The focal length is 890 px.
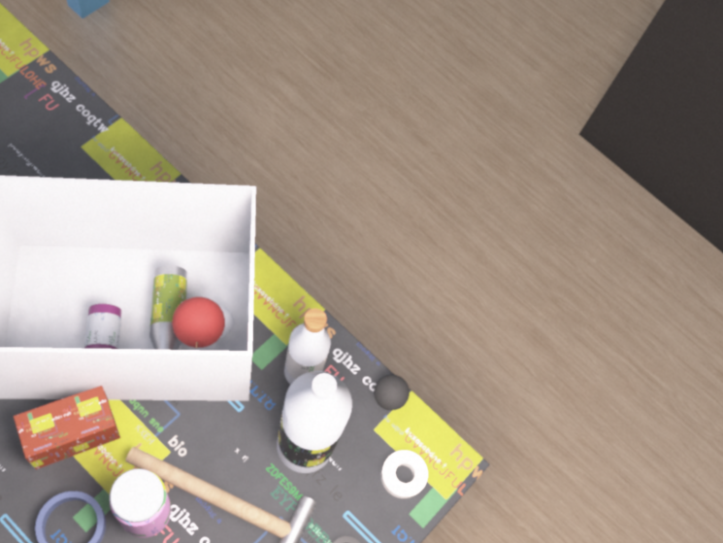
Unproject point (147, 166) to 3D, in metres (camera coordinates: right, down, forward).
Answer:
(-0.370, -0.182, 1.538)

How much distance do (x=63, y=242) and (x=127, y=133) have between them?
24.2 centimetres

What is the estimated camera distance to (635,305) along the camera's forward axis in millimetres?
2504

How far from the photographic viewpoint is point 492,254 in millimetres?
2510

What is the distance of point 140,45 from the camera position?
264.4 cm

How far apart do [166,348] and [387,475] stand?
0.391 meters

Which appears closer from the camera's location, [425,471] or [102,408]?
[102,408]

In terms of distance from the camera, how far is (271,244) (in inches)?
95.70

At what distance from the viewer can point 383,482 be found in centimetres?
135.7

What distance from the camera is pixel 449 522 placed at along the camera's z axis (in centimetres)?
218.4

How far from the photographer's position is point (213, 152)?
252.7 centimetres

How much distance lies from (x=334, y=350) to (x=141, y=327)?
31.1 centimetres

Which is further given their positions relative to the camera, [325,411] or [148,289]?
[148,289]

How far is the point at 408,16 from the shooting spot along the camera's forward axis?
2828 millimetres

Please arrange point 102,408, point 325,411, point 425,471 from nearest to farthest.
point 325,411
point 102,408
point 425,471

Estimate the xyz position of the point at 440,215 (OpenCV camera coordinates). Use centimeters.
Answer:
(22.5, -16.1, 254.1)

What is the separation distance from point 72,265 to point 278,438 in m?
0.445

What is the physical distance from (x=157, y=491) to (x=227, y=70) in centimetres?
172.1

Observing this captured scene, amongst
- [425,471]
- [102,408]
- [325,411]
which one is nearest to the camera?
[325,411]

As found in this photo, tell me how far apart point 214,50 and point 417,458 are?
170.0 centimetres

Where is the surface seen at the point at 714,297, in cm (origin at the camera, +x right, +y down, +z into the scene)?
(101.8, 7.6, 255.0)

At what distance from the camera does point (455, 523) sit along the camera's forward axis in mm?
2185

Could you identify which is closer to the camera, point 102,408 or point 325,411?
point 325,411
